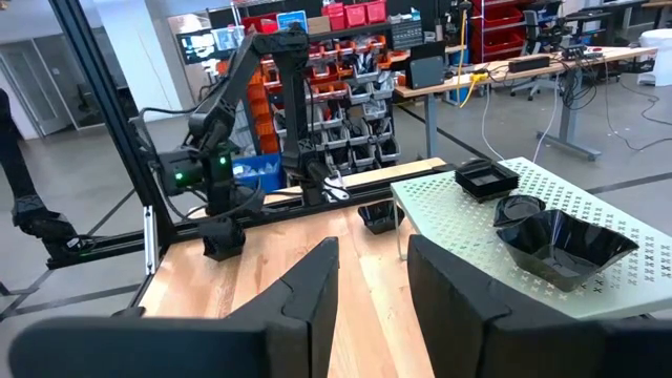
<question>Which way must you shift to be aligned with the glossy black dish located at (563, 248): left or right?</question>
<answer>right</answer>
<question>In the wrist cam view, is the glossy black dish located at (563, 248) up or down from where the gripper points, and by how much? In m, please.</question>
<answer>down by 0.124</answer>
